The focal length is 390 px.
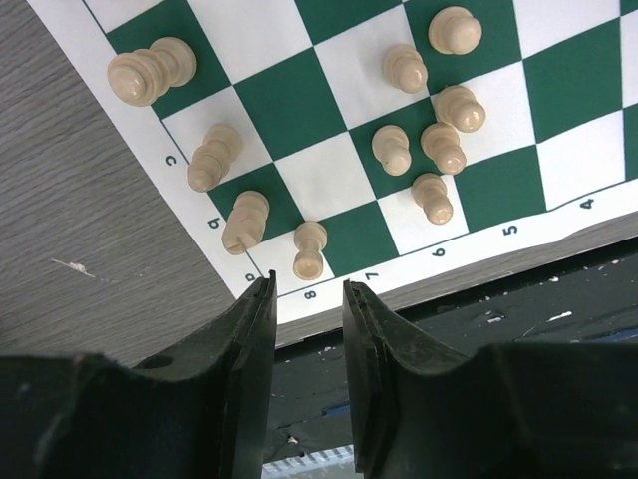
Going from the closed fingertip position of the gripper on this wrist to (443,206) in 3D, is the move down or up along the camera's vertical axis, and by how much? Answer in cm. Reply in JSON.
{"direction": "up", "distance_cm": 3.3}

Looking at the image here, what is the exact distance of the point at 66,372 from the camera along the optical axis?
32 millimetres

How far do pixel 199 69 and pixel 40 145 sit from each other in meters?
0.087

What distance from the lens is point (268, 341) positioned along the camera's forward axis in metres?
0.118

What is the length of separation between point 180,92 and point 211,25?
3.0 cm

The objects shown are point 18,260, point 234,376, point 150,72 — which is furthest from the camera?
point 18,260

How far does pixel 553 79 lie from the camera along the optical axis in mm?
158

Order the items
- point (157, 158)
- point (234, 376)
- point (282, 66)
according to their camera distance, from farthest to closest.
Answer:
point (157, 158)
point (282, 66)
point (234, 376)

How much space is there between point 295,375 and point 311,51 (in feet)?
0.652

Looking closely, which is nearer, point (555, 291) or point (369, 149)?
point (369, 149)

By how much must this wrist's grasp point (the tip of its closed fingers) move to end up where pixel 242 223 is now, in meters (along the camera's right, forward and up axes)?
(-0.029, 0.017, 0.026)

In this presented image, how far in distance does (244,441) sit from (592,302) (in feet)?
0.745

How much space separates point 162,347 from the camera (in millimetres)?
254

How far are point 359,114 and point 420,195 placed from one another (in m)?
0.045

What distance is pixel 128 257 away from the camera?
0.214 metres

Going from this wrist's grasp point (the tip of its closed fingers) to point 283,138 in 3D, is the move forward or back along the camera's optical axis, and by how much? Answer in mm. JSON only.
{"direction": "forward", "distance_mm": 25}

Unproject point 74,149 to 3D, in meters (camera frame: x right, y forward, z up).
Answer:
(-0.115, 0.181, 0.043)

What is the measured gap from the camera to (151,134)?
0.175 m

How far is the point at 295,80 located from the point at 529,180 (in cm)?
11.6

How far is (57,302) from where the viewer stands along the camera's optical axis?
0.234m

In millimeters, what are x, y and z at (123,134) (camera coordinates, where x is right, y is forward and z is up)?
(-89, 176, 48)

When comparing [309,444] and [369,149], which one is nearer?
[369,149]

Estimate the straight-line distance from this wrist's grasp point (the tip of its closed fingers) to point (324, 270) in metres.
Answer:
0.065

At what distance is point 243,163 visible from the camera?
0.182 metres

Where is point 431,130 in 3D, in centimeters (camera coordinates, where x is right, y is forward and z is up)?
(4.7, 16.6, 4.7)

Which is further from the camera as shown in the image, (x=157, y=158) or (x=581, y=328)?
(x=581, y=328)

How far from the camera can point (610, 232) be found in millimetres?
199
